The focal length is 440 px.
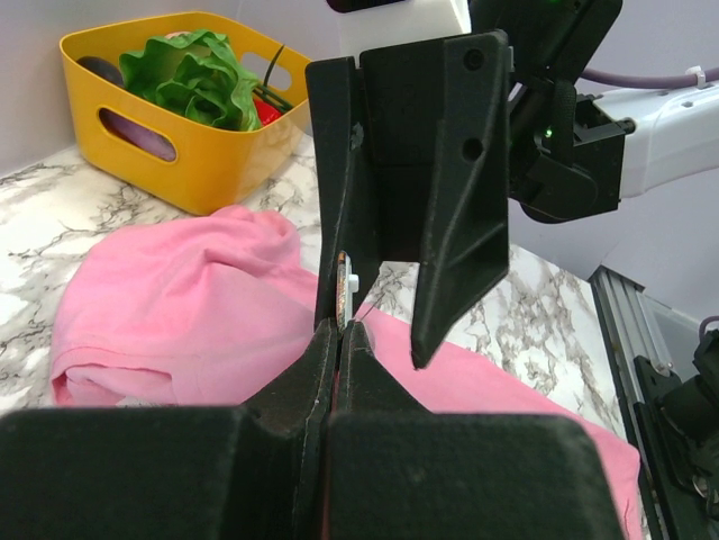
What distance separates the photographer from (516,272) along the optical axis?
666 millimetres

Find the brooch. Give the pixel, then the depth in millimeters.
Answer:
[343, 285], 148 millimeters

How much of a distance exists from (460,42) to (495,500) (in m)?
0.169

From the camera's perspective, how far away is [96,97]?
15.77 inches

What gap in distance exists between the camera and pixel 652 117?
0.257 meters

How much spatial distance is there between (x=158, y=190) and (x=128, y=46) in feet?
0.581

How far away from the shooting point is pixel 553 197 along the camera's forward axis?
266 mm

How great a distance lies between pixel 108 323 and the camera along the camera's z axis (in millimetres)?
349

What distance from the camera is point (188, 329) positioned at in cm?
37.3

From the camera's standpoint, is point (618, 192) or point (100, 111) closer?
point (618, 192)

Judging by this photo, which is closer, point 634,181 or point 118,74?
point 634,181

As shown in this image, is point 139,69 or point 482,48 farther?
point 139,69

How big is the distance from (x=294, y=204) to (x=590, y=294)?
49.6 centimetres

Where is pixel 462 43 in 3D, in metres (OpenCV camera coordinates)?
(0.037, -0.086, 0.161)

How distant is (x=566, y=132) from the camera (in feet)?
0.814

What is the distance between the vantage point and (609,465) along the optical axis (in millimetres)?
444

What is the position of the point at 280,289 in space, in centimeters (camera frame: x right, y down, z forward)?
(-8.3, 1.4, 44.2)

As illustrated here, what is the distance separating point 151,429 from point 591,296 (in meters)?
0.779
